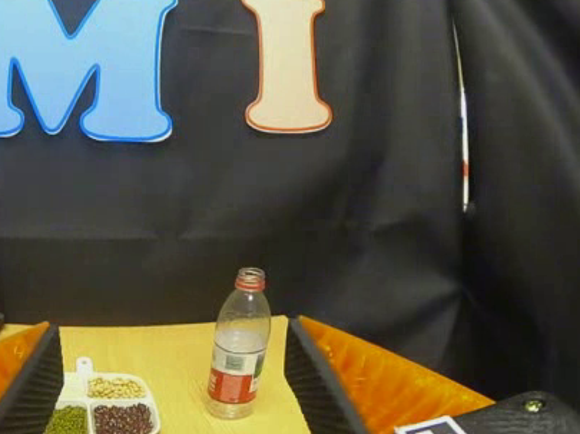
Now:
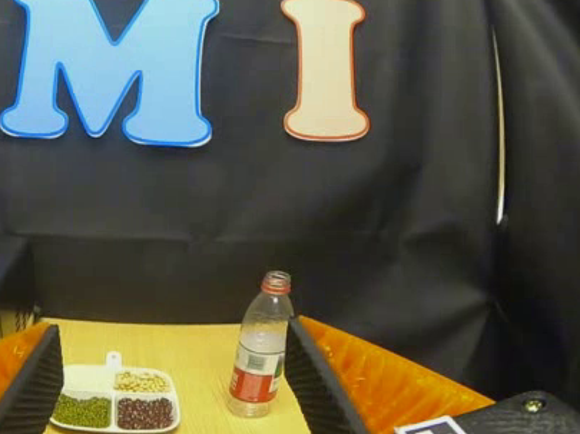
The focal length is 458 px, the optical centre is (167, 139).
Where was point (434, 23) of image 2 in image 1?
[395, 14]
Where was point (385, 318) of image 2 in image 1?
[356, 311]
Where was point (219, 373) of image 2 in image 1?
[195, 375]
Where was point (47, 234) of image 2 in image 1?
[6, 236]
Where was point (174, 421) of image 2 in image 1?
[153, 427]
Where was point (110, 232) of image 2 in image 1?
[72, 233]
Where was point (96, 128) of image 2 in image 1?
[53, 125]
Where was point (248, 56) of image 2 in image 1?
[208, 48]
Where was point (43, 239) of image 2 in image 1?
[2, 243]
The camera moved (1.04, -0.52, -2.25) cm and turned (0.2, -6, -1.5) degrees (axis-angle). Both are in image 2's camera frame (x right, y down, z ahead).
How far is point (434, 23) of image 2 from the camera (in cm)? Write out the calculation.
Match in image 1: (395, 14)
Lens distortion: too large to triangulate
Estimated depth ≈ 77.7 cm
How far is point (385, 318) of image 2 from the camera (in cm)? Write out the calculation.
Match in image 1: (356, 311)
Lens distortion: too large to triangulate
Estimated depth ≈ 72.4 cm
